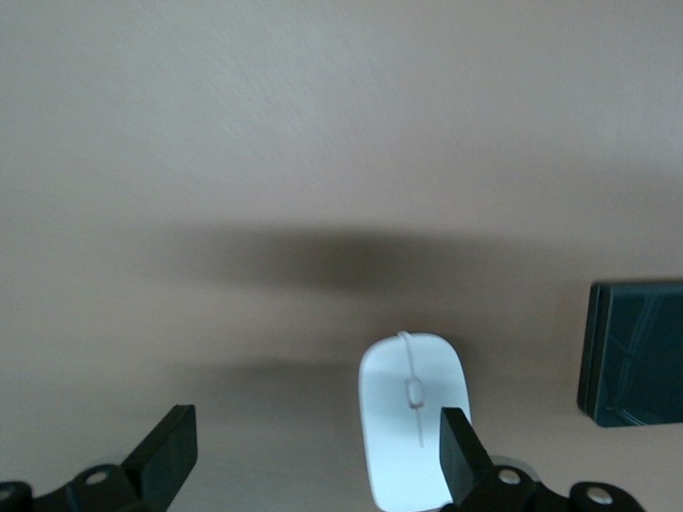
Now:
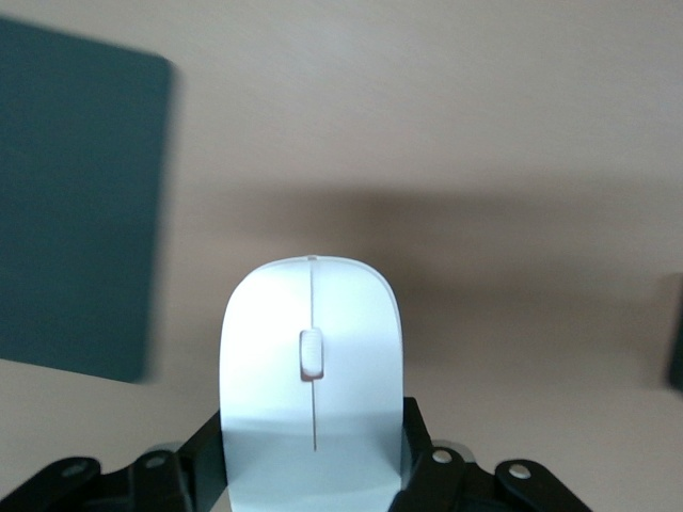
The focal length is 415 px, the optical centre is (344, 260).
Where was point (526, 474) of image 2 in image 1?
on the gripper
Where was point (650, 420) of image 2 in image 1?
[561, 453]
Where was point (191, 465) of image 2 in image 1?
on the gripper
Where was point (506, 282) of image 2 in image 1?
[393, 294]
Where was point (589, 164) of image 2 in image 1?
[475, 163]
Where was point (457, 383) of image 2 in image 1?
[345, 414]
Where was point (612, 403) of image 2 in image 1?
[519, 434]
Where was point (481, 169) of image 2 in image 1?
[357, 164]
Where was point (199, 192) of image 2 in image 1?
[24, 181]
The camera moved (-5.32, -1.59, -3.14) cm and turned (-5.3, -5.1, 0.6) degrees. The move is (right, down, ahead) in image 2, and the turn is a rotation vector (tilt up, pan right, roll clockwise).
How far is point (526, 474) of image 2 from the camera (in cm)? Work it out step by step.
Same point in image 1: it moves with the camera, so can't triangulate
Estimated depth: about 10.1 cm
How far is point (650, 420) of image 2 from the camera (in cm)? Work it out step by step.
Same point in image 1: (561, 453)
Lens distortion: small
Corrected for the turn = (561, 453) rotated by (5.3, 5.1, -0.6) degrees = (603, 414)
Shift in x = 603 - 650 = -47 px
Pixels from centre = 603 - 344 = 259 px
Depth = (focal length * move right - pixels from centre * move ahead) / shift = (415 * (-5.32) - 259 * (-3.14)) / (-47) = (-2207.8 - (-813.26)) / (-47) = -1394.54 / (-47) = 29.7 cm
